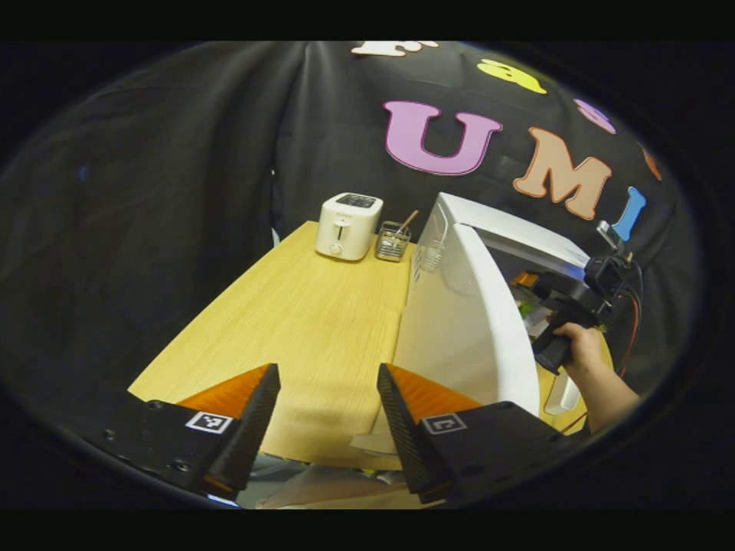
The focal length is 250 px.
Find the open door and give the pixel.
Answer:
[462, 322]

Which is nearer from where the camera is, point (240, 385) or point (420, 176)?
point (240, 385)

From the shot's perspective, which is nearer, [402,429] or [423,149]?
[402,429]

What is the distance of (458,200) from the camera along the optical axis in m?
0.512

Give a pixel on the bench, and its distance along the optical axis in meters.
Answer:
[301,322], 0.412 meters

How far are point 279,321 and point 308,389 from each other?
152mm

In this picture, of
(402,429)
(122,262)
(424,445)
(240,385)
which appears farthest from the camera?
(122,262)

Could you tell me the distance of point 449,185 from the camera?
65.5 centimetres

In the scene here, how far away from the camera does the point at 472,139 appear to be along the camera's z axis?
536 mm

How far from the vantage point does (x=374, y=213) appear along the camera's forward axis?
0.577m

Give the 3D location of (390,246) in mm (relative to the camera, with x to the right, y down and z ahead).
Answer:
(65, -91, 682)

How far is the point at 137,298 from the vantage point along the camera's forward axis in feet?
1.215

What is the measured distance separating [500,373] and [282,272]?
1.605 ft

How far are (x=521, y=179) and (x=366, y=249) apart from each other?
52.6 centimetres

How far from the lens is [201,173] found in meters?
0.433

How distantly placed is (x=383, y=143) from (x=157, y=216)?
63.2 centimetres

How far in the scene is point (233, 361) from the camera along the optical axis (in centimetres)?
30.4

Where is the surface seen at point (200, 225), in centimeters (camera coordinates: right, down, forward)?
(-41.8, -14.9, 50.1)

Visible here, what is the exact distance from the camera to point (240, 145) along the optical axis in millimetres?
497
